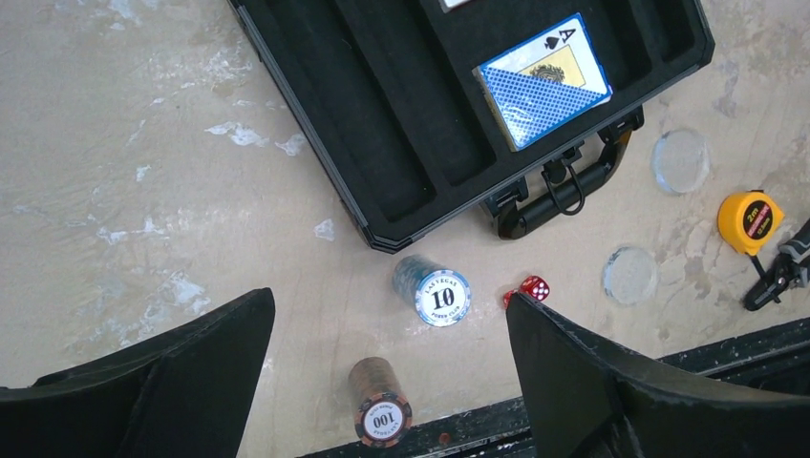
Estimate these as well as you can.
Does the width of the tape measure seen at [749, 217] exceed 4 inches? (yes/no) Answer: No
